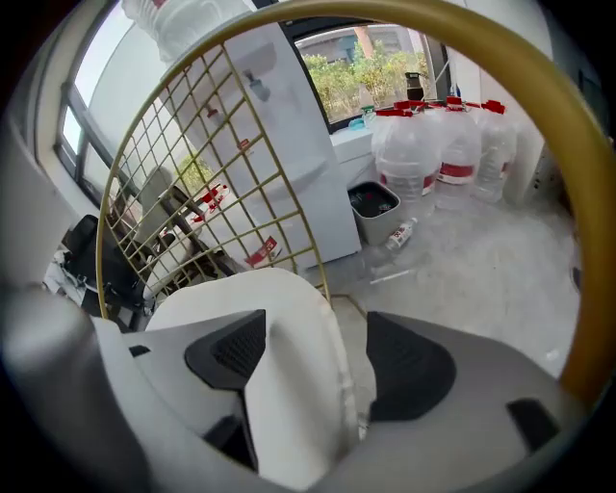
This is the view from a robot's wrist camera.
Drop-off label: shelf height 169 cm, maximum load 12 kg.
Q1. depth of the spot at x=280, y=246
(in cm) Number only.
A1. 65.0

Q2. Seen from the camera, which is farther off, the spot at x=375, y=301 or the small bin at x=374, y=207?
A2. small bin at x=374, y=207

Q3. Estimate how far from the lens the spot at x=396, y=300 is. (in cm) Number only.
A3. 49.4

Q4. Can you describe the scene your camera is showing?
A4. My gripper is over a pale padded seat with a gold metal frame and a wire grid. Beyond it is a light-coloured floor with large clear plastic containers that have red tops. Windows let in daylight, and greenery is visible outside.

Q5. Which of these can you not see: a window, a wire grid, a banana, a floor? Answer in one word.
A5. Banana

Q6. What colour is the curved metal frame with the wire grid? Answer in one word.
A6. Gold

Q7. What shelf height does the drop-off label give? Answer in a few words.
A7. 169 cm

